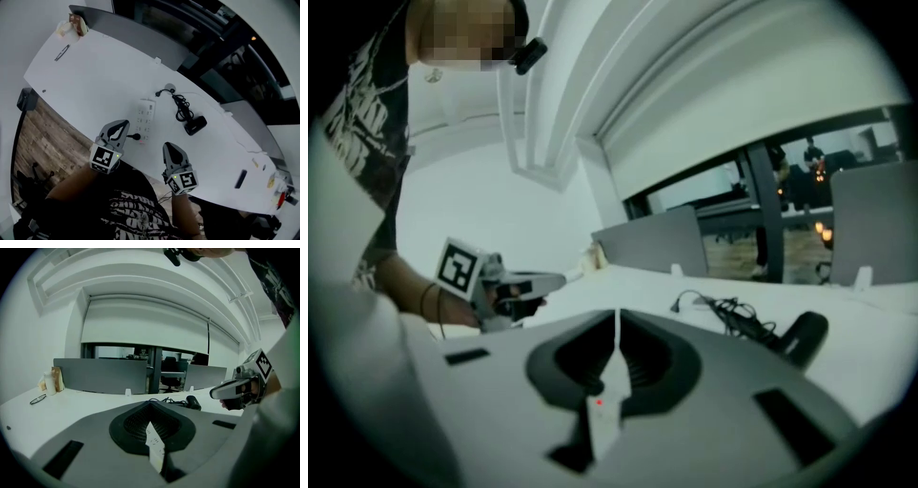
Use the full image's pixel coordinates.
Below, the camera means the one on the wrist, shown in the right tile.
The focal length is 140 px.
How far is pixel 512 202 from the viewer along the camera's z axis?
4.644ft

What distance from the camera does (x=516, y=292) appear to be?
0.560 ft

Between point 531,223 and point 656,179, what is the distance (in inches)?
56.19

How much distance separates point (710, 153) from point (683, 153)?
14.0cm

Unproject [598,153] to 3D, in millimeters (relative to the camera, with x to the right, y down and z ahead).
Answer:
(-154, -714, 1072)

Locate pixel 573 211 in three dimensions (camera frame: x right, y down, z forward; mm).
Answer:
(-481, -329, 1535)

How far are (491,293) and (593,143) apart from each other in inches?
49.39

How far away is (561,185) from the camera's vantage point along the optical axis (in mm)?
1646

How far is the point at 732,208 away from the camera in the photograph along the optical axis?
0.552 m

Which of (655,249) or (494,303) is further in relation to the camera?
(655,249)

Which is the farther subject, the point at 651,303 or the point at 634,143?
the point at 634,143

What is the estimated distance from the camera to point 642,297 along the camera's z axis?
0.471 metres

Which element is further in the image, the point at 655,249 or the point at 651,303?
the point at 655,249

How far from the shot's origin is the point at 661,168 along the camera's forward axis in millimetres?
729

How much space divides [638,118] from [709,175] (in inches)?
21.11

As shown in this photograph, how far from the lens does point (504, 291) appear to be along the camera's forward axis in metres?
0.162

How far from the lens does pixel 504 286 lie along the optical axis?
0.162 meters
